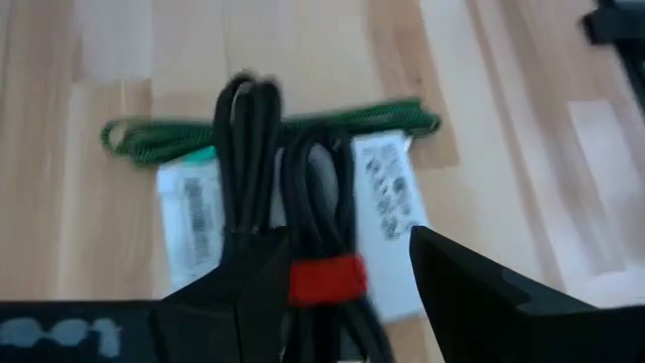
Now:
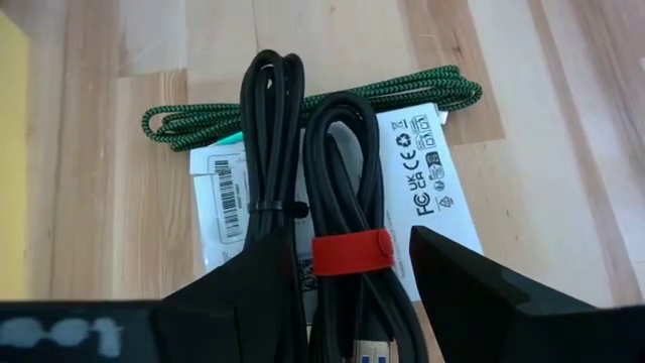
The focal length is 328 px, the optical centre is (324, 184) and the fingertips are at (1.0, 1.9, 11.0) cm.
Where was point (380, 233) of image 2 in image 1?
[356, 258]
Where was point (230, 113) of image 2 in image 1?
[200, 130]
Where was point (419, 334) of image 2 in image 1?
[388, 352]
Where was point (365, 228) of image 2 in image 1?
[341, 254]
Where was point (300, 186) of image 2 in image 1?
[277, 211]
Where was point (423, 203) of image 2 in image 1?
[391, 226]
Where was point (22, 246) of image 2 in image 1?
out of view
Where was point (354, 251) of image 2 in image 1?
[330, 276]
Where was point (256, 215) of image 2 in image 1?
[231, 238]
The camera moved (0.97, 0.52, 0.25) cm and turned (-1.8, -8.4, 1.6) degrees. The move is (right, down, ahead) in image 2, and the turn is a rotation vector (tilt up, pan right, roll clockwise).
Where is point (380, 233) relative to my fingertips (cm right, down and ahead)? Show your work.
In image 1: (356, 258)
Lens distortion: small
Corrected for the turn = (356, 258) rotated by (1.8, 8.4, -1.6) degrees = (407, 247)
Disparity in x = 407 - 380 = 27 px
Pixels from centre = 407 - 324 = 83 px
Depth = (focal length * move right - pixels from centre * move ahead) / disparity = (328 * 0.97 - 83 * 0.25) / 27 = (318.16 - 20.75) / 27 = 297.41 / 27 = 11.0 cm
Right of the camera = (x - centre x) * depth / focal length = (380 - 324) * 11.0 / 328 = 1.9 cm
Down from the camera = (y - centre y) * depth / focal length = (233 - 184) * 11.0 / 328 = 1.6 cm
From the fingertips = (right, down, depth) - fingertips = (1.9, 1.6, 11.0) - (1.0, 1.9, 11.0) = (0.9, -0.3, 0.0) cm
Would the fingertips close on that exact spot? yes
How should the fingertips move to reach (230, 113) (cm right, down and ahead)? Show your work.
In image 1: (200, 130)
Lens distortion: small
Corrected for the turn = (200, 130) rotated by (1.8, 8.4, -1.6) degrees = (250, 125)
Disparity in x = 250 - 230 = 20 px
Pixels from centre = 250 - 324 = -74 px
Depth = (focal length * move right - pixels from centre * move ahead) / disparity = (328 * 0.97 - (-74) * 0.25) / 20 = (318.16 - (-18.5)) / 20 = 336.66 / 20 = 16.8 cm
Right of the camera = (x - centre x) * depth / focal length = (230 - 324) * 16.8 / 328 = -4.8 cm
Down from the camera = (y - centre y) * depth / focal length = (113 - 184) * 16.8 / 328 = -3.6 cm
From the fingertips = (right, down, depth) - fingertips = (-4.8, -3.6, 16.8) - (1.0, 1.9, 11.0) = (-5.8, -5.5, 5.8) cm
Would the fingertips close on that exact spot? no
